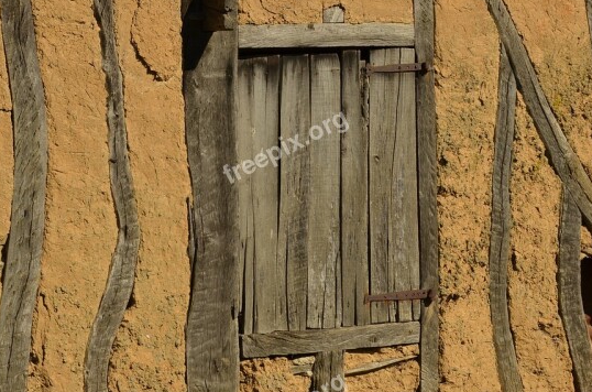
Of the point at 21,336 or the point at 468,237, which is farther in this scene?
the point at 468,237

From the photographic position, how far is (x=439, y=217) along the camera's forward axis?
615 cm

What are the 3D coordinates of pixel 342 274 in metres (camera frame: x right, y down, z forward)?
(0.28, 0.47, 5.96)

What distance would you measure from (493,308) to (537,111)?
1.28m

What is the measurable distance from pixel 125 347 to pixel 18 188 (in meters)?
1.03

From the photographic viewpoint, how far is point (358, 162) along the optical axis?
5949 millimetres

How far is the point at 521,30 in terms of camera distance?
6.26 m

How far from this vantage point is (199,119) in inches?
219

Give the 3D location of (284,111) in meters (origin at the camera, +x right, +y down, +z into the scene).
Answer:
(-0.07, -0.49, 5.77)

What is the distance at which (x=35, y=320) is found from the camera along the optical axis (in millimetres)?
5190

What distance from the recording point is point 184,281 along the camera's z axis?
5.55 metres

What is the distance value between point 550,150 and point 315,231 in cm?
168

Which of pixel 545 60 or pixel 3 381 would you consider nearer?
pixel 3 381

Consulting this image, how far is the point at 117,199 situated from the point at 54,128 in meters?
0.50

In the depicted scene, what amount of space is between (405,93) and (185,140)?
4.63ft

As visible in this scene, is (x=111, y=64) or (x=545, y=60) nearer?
(x=111, y=64)

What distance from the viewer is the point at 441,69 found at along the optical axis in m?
6.10

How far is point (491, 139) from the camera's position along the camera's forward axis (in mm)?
6237

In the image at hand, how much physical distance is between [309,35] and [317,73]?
0.74 feet

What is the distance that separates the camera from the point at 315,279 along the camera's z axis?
589cm

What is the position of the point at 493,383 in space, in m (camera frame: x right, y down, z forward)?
(1.25, 1.19, 6.34)
